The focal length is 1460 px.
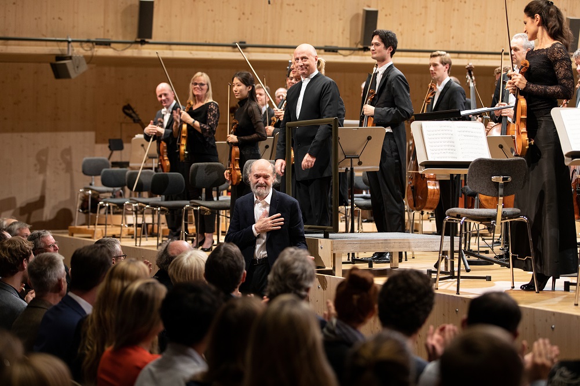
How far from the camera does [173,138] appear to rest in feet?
52.2

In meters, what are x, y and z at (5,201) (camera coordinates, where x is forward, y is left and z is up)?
(23.64, 4.61, -0.14)

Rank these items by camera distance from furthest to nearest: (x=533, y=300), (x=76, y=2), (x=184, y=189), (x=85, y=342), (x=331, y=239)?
1. (x=76, y=2)
2. (x=184, y=189)
3. (x=331, y=239)
4. (x=533, y=300)
5. (x=85, y=342)

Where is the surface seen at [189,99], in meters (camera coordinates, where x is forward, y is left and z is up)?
(14.90, 1.03, 0.95)

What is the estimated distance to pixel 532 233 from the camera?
30.9 ft

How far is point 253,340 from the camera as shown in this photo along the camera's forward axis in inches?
142

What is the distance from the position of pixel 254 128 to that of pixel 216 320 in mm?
9563

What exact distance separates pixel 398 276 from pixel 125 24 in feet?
54.6

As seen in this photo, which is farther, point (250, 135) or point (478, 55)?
point (478, 55)

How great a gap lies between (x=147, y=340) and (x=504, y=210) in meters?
4.48

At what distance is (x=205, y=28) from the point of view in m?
22.0

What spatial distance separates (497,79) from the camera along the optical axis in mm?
16016

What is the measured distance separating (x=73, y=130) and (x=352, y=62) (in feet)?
16.4

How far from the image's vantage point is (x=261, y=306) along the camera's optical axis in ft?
14.5

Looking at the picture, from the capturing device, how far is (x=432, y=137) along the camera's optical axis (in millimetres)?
10484

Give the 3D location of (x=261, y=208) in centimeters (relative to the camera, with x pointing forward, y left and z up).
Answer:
(1016, 20, -11)

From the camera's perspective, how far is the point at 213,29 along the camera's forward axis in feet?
72.4

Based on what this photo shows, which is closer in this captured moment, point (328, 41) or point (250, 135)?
point (250, 135)

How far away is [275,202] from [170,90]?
21.7 ft

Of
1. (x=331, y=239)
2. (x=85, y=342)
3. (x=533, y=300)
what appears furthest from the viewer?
(x=331, y=239)

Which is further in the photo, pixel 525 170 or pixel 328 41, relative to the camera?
pixel 328 41

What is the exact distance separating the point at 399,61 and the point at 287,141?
12.0m

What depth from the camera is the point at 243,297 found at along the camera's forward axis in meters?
4.52
